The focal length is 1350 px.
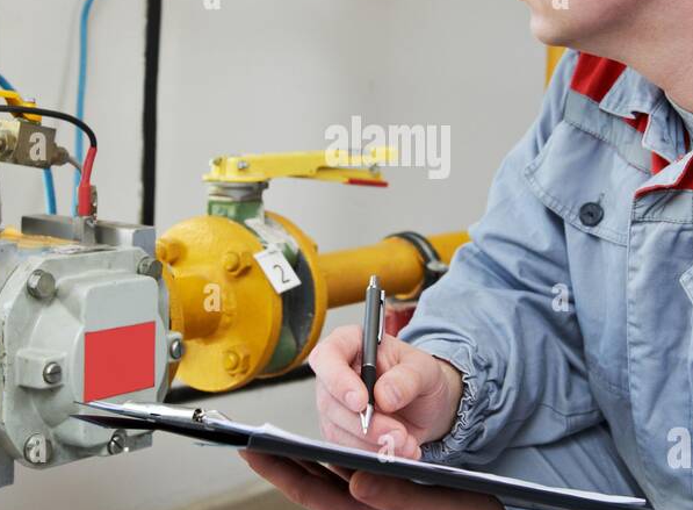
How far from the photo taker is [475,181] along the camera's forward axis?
8.29ft

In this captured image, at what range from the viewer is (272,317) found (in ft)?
4.49

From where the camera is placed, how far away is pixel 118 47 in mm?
1792

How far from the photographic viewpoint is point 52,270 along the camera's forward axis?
1.09 m

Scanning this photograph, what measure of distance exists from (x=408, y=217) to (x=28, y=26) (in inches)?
35.9

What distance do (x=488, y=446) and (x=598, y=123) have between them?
32 centimetres

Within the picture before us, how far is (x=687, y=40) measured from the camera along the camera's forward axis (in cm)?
111

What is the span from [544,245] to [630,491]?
0.24 meters

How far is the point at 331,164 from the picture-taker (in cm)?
149

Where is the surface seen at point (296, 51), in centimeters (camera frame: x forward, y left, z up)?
(208, 8, 32)

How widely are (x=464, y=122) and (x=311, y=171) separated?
1.02 metres

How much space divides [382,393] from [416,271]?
2.04 feet

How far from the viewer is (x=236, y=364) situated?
54.3 inches

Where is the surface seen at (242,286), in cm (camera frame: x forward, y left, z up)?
(138, 11, -3)

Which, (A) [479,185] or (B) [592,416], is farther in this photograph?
(A) [479,185]

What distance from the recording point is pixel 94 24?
1749 mm

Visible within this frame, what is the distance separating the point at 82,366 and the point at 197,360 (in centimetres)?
34

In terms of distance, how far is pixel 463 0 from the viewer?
2.44 metres

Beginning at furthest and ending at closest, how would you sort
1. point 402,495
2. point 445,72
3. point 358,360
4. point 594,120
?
point 445,72 > point 594,120 > point 358,360 > point 402,495

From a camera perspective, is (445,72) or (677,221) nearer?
(677,221)

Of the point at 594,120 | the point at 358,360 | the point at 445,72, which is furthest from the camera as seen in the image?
the point at 445,72

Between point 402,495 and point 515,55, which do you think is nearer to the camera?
point 402,495

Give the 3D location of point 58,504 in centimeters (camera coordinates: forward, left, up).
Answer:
(180, 38, -33)
